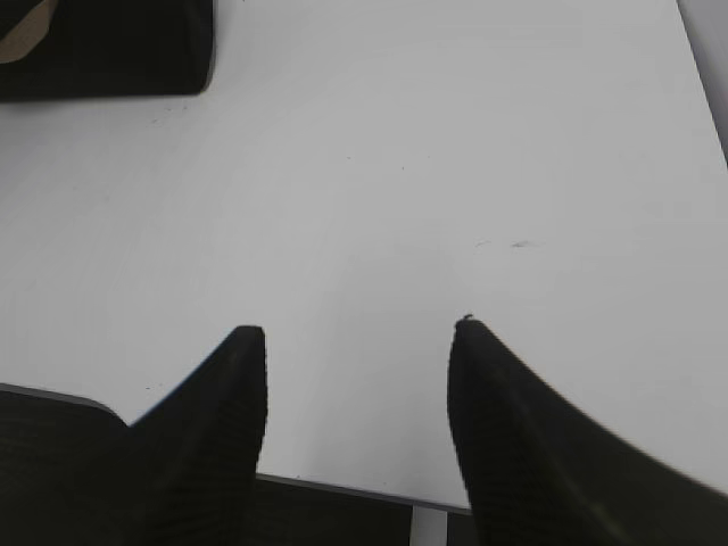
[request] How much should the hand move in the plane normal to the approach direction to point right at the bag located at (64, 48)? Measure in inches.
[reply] 8.2 in left, 1.6 in up
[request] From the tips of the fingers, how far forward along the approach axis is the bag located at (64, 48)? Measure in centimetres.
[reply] 33.6 cm
